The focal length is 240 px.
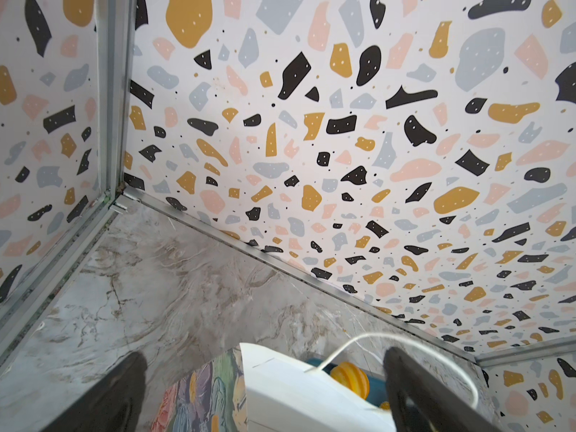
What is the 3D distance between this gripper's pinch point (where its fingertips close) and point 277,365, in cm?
12.0

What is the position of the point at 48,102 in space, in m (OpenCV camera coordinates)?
(-0.286, -0.127, 0.267)

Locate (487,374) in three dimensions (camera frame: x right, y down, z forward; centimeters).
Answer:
(65.2, 49.1, 84.9)

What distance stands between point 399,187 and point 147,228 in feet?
1.58

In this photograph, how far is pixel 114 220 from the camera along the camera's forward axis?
1.427 feet

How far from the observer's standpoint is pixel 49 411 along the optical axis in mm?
259

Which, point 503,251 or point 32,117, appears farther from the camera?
point 503,251

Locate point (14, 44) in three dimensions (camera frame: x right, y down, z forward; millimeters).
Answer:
(-254, -149, 207)

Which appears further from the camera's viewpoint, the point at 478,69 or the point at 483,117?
the point at 483,117

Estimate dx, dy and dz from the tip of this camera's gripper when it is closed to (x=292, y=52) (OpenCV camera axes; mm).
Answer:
(15, -253, 236)

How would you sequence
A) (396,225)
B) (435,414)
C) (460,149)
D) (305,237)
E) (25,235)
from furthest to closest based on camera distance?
(305,237) > (396,225) > (460,149) > (25,235) > (435,414)

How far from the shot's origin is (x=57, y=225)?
377mm

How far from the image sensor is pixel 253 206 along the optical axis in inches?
20.21

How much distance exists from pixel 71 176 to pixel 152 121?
0.504 ft

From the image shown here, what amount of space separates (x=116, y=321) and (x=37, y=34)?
13.59 inches

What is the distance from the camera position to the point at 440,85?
1.148 ft

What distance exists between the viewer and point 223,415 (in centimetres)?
16.7

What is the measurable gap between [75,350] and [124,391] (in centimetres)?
35.7

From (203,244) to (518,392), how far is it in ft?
3.29

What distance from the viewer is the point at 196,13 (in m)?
0.30

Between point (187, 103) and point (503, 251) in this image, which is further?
point (503, 251)

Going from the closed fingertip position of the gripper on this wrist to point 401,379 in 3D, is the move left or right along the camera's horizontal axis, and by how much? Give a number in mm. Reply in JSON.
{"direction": "right", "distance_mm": 48}

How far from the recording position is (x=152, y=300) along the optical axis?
389 mm

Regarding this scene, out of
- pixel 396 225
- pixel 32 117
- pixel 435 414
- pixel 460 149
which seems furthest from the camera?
pixel 396 225

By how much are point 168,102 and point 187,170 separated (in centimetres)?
12.3

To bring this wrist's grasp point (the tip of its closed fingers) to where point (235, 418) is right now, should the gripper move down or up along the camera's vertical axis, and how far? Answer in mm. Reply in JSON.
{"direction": "down", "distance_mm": 73}

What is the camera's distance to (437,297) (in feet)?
2.23
